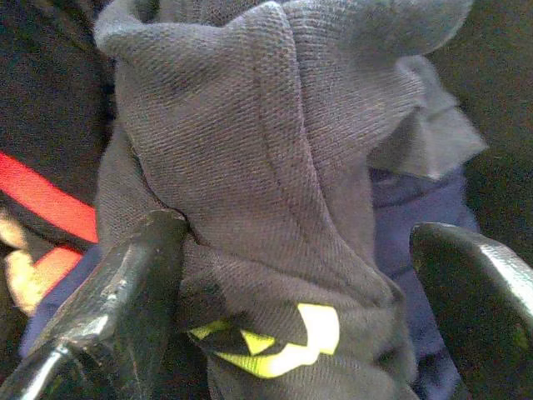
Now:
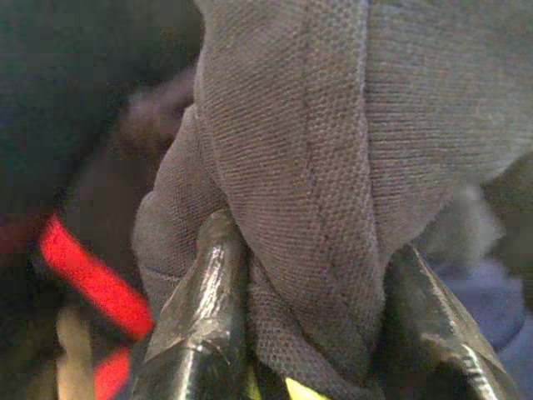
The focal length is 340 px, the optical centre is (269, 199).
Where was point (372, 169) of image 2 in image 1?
moved
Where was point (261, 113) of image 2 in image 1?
moved
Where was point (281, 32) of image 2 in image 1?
moved
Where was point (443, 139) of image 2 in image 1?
moved
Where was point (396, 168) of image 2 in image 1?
moved
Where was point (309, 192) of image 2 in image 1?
moved
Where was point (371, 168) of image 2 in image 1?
moved
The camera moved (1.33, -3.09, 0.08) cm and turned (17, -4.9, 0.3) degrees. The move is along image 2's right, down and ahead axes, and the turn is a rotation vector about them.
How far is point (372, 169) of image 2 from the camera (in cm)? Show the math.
Same point in image 1: it moved, so can't triangulate
Depth ≈ 5.5 cm
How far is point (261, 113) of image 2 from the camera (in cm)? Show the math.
Same point in image 1: it moved, so can't triangulate
Depth ≈ 6.1 cm
